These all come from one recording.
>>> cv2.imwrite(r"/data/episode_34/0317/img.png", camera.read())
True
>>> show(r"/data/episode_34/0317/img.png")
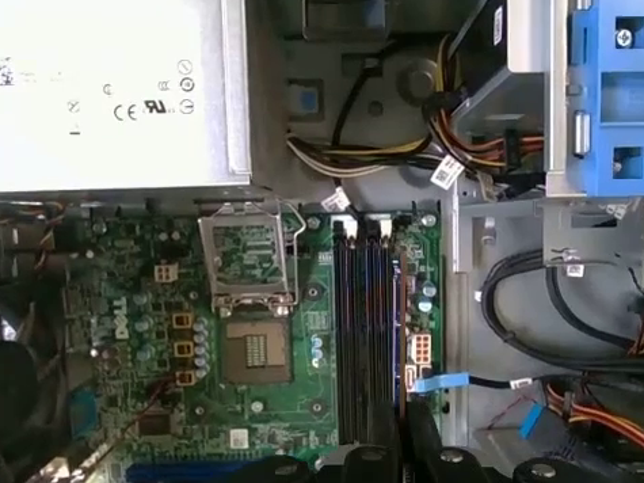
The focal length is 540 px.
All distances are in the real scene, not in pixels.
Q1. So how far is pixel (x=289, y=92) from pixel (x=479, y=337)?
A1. Roughly 20.0 cm in a straight line.

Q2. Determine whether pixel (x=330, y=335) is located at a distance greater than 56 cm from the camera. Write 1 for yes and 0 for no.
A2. 0

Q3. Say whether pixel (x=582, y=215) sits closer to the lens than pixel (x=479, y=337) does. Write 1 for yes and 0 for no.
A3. 1

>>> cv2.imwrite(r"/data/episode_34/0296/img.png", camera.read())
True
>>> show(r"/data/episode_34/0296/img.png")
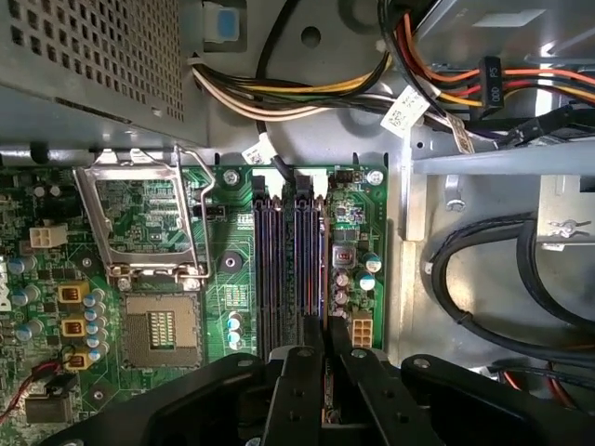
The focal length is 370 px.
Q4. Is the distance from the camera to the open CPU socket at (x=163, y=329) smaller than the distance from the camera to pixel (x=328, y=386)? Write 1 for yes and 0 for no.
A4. 0

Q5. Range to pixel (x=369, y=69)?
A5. Somewhere near 18.5 cm.

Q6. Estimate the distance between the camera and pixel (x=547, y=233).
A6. The camera is 14.6 cm from pixel (x=547, y=233).

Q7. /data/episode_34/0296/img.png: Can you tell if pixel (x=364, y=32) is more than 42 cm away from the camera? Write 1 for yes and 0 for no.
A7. 0

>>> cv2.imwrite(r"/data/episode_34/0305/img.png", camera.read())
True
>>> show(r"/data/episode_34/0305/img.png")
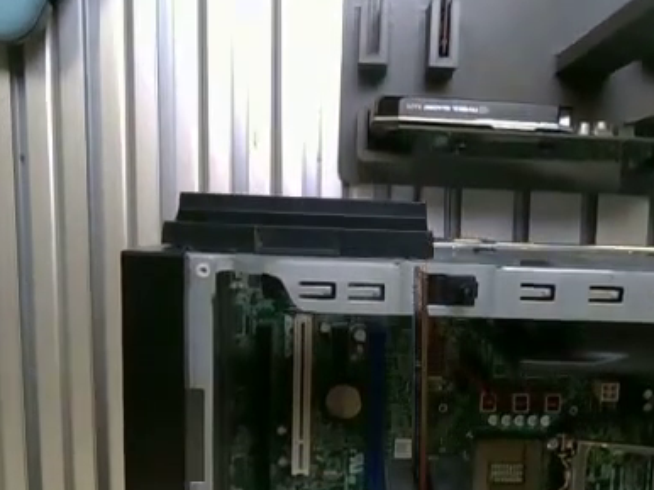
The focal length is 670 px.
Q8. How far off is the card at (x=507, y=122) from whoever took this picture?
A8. It's 29.5 cm away.

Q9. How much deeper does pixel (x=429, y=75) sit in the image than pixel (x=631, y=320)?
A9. Pixel (x=429, y=75) is 14.5 cm farther back.

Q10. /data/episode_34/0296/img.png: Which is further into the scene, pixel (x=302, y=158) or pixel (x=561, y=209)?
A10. The more distant is pixel (x=302, y=158).

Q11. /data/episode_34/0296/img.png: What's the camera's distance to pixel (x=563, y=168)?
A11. 8.0 cm from the camera.

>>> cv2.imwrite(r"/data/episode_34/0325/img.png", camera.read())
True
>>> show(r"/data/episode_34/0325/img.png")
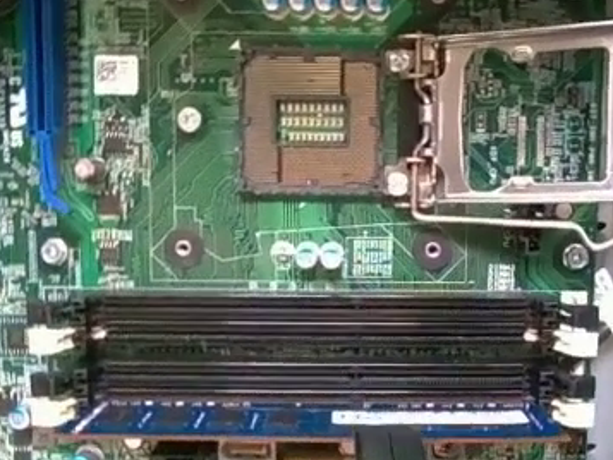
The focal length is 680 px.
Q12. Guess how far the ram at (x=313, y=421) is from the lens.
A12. The depth is 18.6 cm.

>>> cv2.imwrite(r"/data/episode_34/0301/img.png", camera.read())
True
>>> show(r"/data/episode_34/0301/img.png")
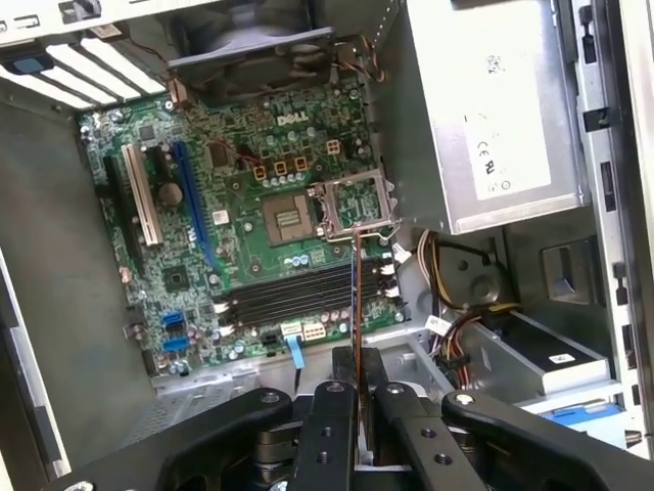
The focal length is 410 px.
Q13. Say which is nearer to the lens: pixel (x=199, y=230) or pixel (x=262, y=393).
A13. Should be pixel (x=262, y=393).

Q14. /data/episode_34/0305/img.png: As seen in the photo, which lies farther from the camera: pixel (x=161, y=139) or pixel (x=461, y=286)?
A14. Pixel (x=161, y=139) is further.

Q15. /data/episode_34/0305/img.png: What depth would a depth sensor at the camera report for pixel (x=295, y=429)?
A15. Roughly 35.5 cm from the viewpoint.

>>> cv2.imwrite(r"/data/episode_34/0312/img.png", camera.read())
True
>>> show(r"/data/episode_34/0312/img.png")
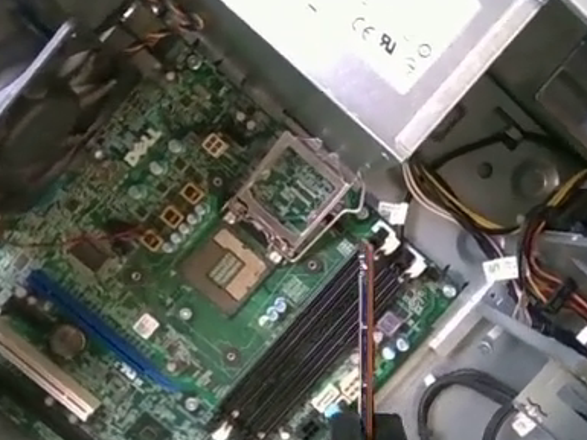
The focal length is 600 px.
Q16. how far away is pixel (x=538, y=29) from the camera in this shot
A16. I'd estimate 24.9 cm.

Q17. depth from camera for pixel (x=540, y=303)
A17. Approximately 34.2 cm.

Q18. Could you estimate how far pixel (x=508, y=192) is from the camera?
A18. 37.0 cm.

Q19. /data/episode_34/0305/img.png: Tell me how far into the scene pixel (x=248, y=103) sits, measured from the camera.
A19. 37.8 cm, roughly.

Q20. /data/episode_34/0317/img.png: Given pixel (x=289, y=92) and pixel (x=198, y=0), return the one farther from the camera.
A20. That would be pixel (x=289, y=92).

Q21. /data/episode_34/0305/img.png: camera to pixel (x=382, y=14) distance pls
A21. Roughly 35.1 cm.

